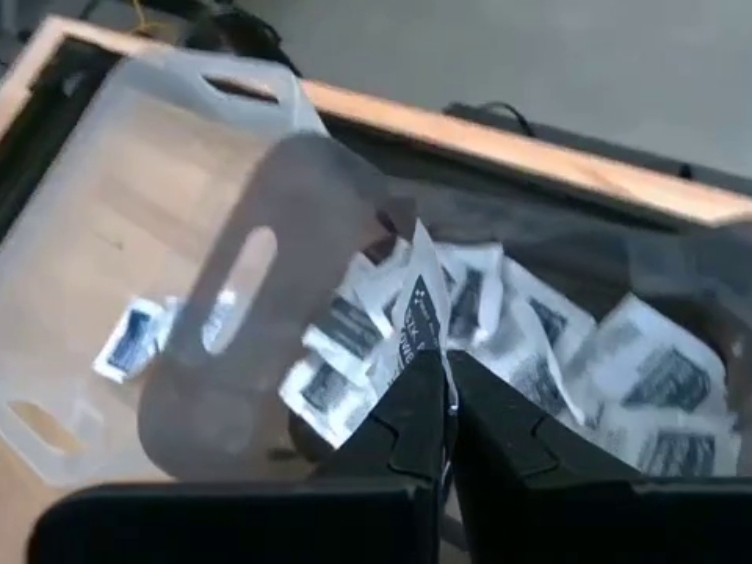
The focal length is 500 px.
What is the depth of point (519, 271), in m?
0.208
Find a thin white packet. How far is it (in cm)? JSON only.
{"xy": [646, 365], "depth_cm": 18.6}
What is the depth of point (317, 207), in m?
0.231
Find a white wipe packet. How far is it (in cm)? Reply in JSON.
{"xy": [472, 260], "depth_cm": 21.7}
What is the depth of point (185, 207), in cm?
33.7
